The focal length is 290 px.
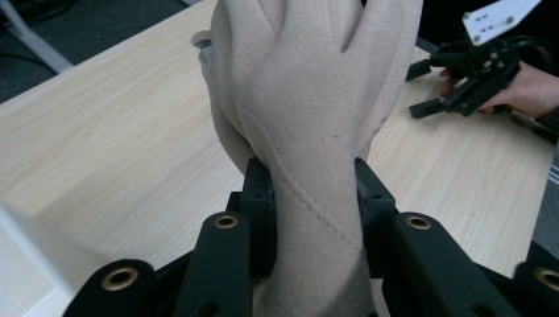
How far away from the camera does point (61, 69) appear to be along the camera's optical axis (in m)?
1.20

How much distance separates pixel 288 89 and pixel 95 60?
0.43 m

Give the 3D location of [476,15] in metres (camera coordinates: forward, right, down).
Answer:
(0.347, 0.241, -0.175)

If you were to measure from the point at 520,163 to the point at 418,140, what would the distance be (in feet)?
0.47

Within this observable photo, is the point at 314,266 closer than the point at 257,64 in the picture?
Yes

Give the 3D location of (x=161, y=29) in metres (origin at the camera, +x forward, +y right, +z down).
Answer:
(0.455, -0.189, -0.206)

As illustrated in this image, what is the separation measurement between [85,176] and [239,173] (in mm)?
171

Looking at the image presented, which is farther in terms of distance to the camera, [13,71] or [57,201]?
[13,71]

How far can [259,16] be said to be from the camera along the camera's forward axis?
0.10 meters

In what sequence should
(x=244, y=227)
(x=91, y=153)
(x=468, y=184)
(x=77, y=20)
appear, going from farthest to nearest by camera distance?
(x=77, y=20) → (x=468, y=184) → (x=91, y=153) → (x=244, y=227)

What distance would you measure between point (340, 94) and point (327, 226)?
41mm

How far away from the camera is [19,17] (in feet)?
4.10

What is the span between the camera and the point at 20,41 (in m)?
1.26

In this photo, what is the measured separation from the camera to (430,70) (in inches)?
17.20

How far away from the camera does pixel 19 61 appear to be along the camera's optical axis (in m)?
1.21

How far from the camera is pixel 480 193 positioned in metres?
0.36

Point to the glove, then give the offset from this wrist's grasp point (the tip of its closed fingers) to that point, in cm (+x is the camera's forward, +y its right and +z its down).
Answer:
(310, 99), offset (-2.6, 0.0, -2.6)

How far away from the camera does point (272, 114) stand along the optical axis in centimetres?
8.7
